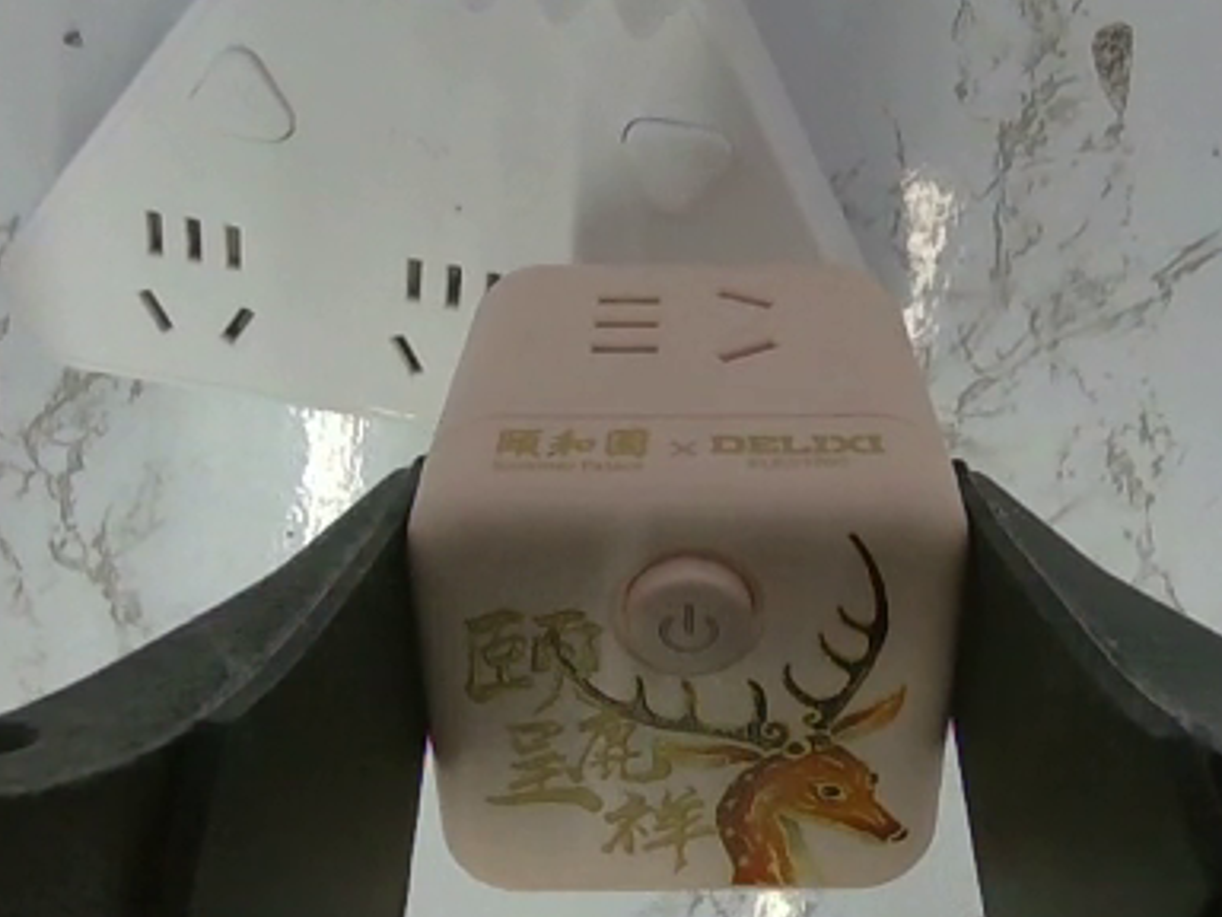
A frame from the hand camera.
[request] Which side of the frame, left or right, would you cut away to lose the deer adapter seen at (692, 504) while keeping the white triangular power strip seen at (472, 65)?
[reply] Right
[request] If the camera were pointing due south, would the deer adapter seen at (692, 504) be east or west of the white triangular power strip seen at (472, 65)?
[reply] West
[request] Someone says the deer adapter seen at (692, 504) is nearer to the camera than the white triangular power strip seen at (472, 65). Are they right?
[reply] Yes
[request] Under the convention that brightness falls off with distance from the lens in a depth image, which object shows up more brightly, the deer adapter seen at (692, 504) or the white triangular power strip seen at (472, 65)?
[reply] The deer adapter
